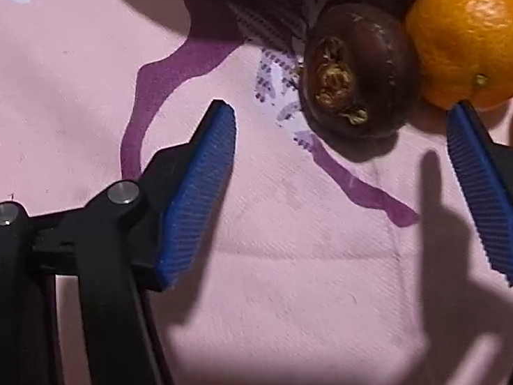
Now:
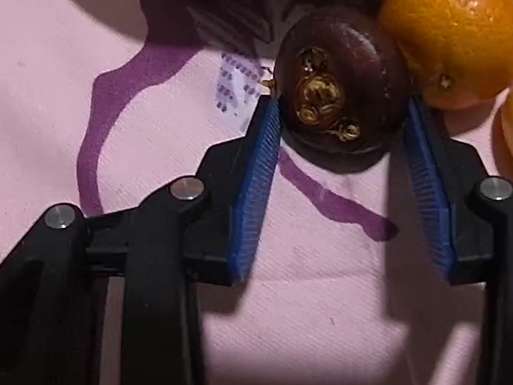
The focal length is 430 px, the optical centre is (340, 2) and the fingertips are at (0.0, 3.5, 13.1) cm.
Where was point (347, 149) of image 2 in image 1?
[359, 132]
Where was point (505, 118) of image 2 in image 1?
out of view
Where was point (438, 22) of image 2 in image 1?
[459, 27]
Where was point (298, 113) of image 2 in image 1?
[318, 97]
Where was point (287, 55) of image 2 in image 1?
[311, 46]
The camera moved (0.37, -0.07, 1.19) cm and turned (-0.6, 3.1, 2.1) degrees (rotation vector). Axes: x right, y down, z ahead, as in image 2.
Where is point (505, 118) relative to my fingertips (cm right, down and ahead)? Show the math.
Same point in image 1: out of view, so can't triangulate
Depth: about 12.1 cm
Right of the camera: about 5.1 cm
Down from the camera: about 3.5 cm
Offset = (right, down, depth) - fingertips = (5.1, 3.5, 12.1) - (0.0, 3.5, 13.1) = (5.1, 0.0, -1.0) cm
Would the fingertips close on that exact spot? no
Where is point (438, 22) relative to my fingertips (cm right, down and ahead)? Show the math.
Same point in image 1: (459, 27)
Lens distortion: small
Corrected for the turn = (459, 27) rotated by (0.6, -3.1, -2.1) degrees = (435, 18)
Shift in y = 18 - 22 = -4 px, too small to triangulate
Depth: about 11.7 cm
Right of the camera = (x - centre x) * depth / focal length = (438 - 340) * 11.7 / 430 = 2.7 cm
Down from the camera = (y - centre y) * depth / focal length = (22 - 2) * 11.7 / 430 = 0.5 cm
Offset = (right, down, depth) - fingertips = (2.7, 0.5, 11.7) - (0.0, 3.5, 13.1) = (2.7, -3.0, -1.4) cm
Would the fingertips close on that exact spot? no
